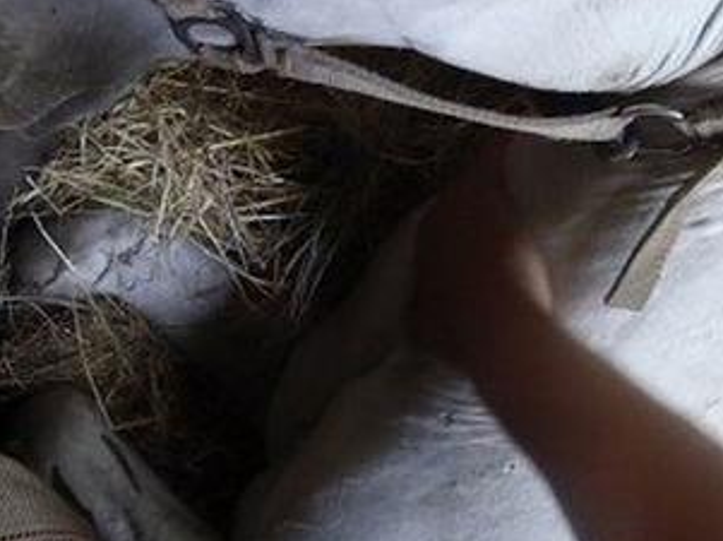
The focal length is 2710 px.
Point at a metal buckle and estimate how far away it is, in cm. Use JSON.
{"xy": [224, 34], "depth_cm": 158.2}
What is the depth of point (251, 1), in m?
1.551
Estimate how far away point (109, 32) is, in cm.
158.4
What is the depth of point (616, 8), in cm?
152.1
